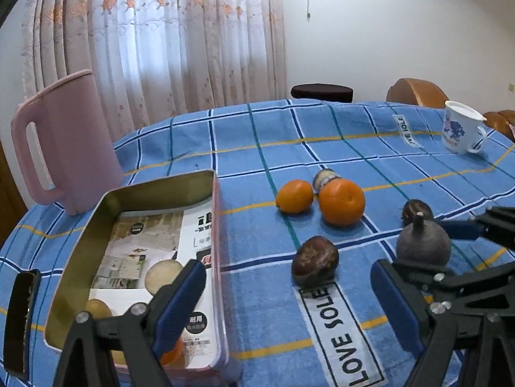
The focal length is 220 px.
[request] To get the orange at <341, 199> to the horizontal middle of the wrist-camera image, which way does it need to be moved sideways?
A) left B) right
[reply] A
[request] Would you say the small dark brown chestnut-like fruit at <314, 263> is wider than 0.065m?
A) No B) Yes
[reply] A
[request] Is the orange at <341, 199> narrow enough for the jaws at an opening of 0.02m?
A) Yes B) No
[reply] B
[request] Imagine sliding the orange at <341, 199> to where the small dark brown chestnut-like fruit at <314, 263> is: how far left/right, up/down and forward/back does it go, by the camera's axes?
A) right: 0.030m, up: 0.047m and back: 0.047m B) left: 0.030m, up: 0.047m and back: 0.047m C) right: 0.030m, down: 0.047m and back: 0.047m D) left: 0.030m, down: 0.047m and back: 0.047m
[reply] D
